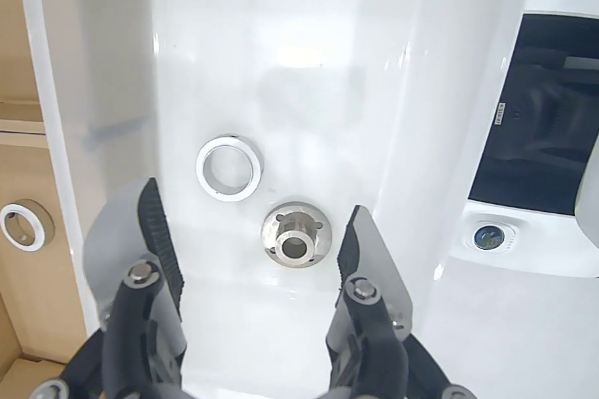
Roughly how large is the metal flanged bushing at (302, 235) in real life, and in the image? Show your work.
True size: about 5.2 cm
Opposite edges: (262, 235), (330, 235)
Size in the image = 330 - 262 = 68 px
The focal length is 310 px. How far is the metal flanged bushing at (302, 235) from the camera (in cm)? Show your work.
Distance from the camera = focal length * true size / size in the image = 310 * 5.2 / 68 = 23.7 cm
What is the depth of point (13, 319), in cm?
36.6
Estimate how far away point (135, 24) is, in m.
0.198
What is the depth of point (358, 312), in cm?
8.2
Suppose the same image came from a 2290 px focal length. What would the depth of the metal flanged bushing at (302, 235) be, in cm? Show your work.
Distance from the camera = focal length * true size / size in the image = 2290 * 5.2 / 68 = 175.1 cm
